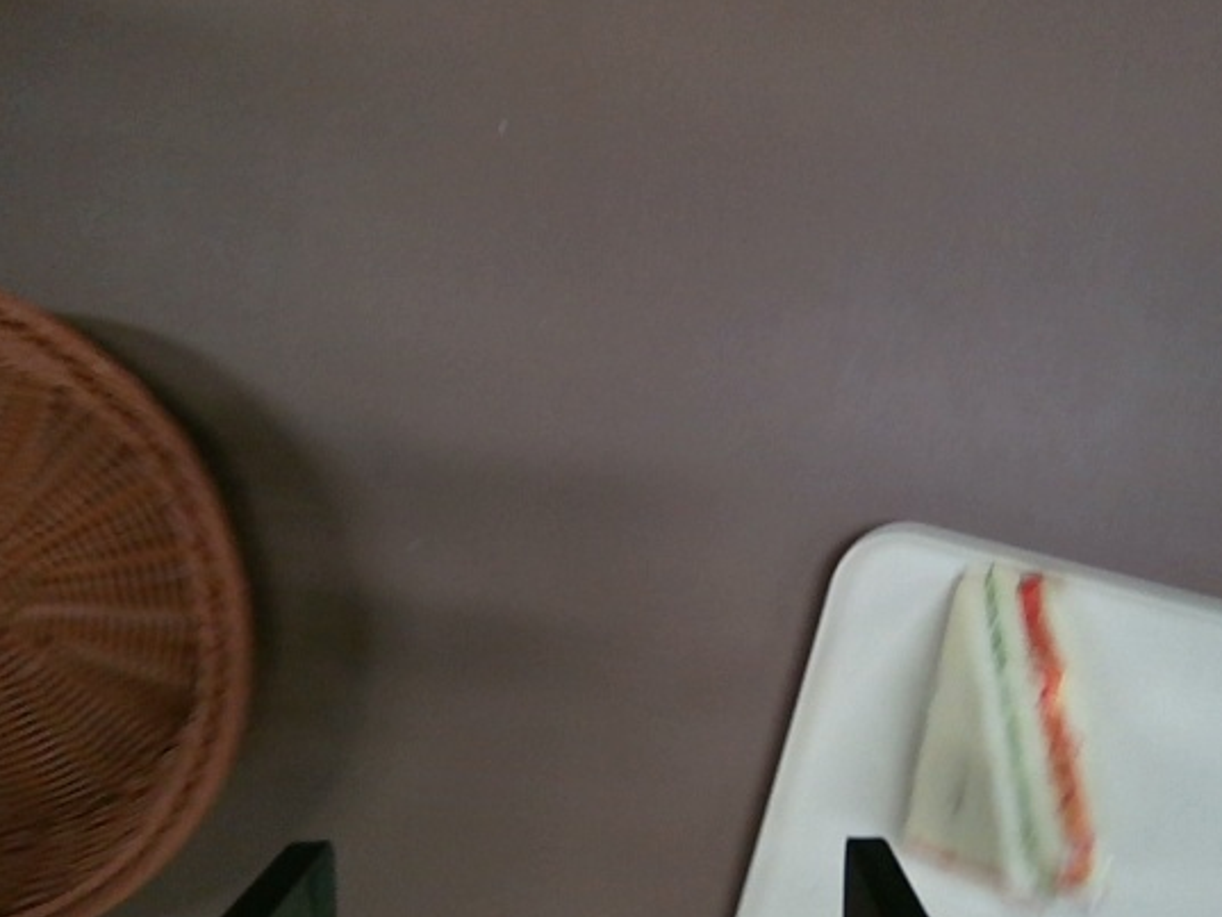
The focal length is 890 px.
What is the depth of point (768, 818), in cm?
43.2
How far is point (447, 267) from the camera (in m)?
0.41
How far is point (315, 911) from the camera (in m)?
0.13
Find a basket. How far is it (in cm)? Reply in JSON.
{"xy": [114, 601], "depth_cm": 40.2}
